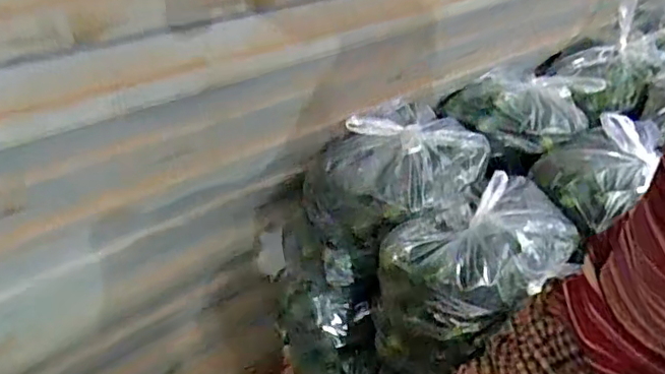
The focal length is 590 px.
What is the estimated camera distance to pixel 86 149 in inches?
25.04

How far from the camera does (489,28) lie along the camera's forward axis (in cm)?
109.3

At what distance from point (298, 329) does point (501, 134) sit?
1.731ft

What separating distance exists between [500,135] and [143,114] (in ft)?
2.279

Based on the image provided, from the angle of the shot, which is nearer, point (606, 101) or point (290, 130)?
point (290, 130)

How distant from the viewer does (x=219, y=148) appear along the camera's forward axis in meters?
0.814

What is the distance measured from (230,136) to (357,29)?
0.770ft

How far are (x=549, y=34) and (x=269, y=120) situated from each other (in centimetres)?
75.1

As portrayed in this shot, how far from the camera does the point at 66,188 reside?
0.668 meters

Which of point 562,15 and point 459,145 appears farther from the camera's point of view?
point 562,15

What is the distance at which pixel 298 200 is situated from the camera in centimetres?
104.1

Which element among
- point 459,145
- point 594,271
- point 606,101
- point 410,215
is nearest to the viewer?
point 594,271

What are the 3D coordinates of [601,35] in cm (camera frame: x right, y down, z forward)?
(65.9, -37.3, 145.4)

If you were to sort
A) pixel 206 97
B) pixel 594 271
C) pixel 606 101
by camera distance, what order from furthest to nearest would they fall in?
pixel 606 101 → pixel 206 97 → pixel 594 271

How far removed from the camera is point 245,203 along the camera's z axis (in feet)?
3.163

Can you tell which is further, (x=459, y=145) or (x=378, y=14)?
(x=459, y=145)

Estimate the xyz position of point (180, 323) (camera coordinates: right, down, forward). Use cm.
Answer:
(-27.2, 24.5, 104.7)

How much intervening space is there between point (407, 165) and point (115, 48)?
19.53 inches

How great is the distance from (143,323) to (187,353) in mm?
153

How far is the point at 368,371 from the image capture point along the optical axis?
1.056 metres

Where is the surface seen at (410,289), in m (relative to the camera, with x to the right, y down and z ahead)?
(0.108, 0.142, 0.824)

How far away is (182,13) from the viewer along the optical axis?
63.6 centimetres

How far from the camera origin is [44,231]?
2.297 ft
